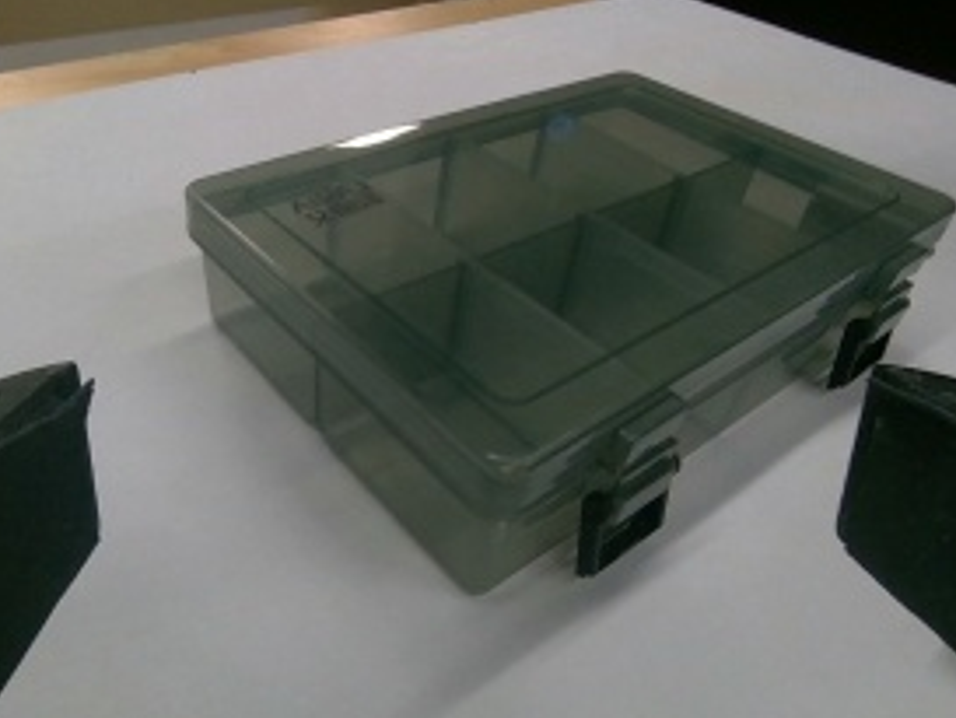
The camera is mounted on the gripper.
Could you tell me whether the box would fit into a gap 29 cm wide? yes
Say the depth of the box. 23 cm
